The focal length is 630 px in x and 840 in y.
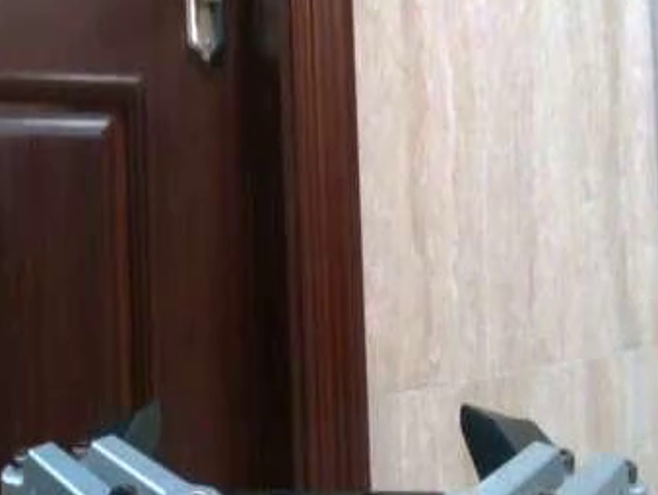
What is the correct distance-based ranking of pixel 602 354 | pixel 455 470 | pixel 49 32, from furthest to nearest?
pixel 602 354 > pixel 455 470 > pixel 49 32

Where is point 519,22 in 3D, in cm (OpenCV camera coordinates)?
(22.4, -20.2, 76.5)

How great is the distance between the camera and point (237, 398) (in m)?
0.70

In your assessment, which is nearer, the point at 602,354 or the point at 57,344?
the point at 57,344

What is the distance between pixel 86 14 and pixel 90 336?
248mm

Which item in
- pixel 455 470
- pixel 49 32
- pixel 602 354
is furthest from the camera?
pixel 602 354

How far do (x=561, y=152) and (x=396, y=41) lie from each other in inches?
9.84

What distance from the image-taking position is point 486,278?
73.3 centimetres

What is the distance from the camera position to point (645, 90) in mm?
869

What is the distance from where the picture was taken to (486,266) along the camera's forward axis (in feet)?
2.41

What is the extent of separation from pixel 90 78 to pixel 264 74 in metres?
0.18

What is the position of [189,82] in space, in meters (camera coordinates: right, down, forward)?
(-0.153, -0.135, 0.674)

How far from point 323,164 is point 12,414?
35.3cm

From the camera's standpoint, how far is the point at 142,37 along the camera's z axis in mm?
651

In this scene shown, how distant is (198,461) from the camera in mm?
677

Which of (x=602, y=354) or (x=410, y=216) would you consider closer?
(x=410, y=216)

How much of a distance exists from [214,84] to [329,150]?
0.15 meters

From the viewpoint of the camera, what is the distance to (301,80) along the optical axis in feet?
2.03

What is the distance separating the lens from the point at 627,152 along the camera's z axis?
84.9 cm

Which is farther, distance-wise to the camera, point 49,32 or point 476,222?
point 476,222

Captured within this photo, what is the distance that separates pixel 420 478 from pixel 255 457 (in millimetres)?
176

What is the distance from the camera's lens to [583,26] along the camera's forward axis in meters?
0.82

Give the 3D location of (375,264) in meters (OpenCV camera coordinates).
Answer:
(0.046, 0.012, 0.664)
